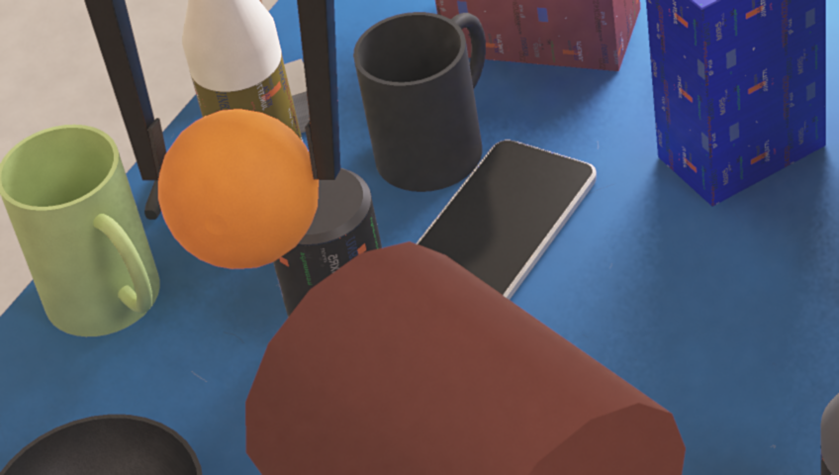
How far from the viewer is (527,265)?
4.365ft

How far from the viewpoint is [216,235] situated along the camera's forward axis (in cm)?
87.7

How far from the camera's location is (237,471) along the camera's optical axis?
1.253 meters

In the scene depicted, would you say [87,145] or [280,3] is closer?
[87,145]

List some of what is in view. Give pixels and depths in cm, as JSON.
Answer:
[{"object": "mug", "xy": [83, 236], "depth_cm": 128.8}]

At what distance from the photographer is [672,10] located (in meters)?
1.274

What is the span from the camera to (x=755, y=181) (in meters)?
1.362

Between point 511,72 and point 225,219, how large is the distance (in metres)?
0.631

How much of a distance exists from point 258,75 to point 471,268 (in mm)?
183

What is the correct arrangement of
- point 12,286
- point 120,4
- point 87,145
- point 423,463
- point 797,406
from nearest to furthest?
point 423,463
point 120,4
point 797,406
point 87,145
point 12,286

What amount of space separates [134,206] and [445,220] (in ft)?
0.667

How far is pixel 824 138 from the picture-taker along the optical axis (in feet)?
4.509

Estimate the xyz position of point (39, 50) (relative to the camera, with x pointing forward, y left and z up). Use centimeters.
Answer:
(282.8, 51.5, 25.3)

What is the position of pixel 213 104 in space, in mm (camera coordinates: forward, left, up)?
(1337, 132, 85)

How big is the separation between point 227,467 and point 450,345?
2.270 ft

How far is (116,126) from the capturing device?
2.695 m

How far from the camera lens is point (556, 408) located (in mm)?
563
